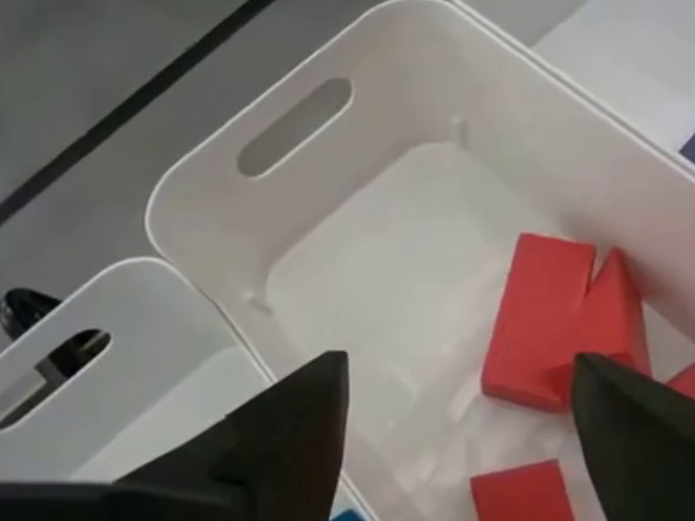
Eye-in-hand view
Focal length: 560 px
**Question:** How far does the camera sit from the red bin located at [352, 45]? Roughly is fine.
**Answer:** Close to 9 in.

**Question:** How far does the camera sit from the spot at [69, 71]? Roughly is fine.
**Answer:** Close to 70 in.

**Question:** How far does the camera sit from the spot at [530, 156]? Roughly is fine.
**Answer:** Close to 9 in.

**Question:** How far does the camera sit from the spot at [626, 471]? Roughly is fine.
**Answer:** Close to 3 in.

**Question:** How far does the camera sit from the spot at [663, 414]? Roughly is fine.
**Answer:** Close to 3 in.

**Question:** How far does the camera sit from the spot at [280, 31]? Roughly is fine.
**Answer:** Close to 62 in.

